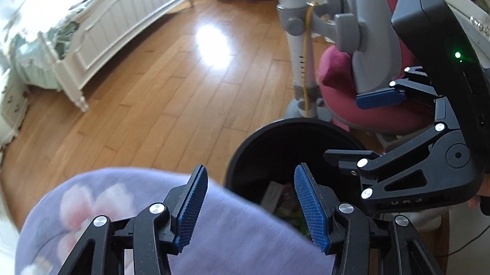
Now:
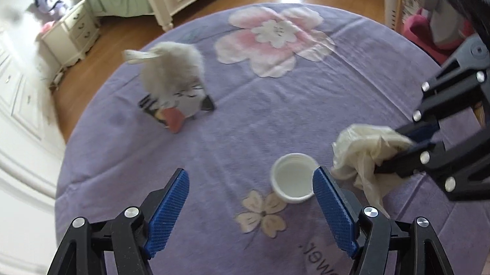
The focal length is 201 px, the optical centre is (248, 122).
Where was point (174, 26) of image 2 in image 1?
[88, 97]
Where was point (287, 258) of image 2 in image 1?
out of view
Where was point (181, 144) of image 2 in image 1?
out of view
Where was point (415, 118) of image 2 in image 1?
moved
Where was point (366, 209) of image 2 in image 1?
on the gripper
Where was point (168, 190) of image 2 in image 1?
on the gripper
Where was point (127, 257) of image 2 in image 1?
on the gripper
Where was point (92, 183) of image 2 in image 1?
out of view
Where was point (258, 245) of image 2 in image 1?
out of view
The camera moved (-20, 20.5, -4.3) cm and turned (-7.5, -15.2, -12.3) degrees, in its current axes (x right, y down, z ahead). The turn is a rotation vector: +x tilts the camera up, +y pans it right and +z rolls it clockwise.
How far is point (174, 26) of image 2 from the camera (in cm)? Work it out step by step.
Match in image 1: (88, 97)
Lens distortion: too large to triangulate
Depth ≈ 147.7 cm
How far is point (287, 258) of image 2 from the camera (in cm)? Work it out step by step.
Match in image 1: out of view, so can't triangulate
Depth ≈ 11.8 cm
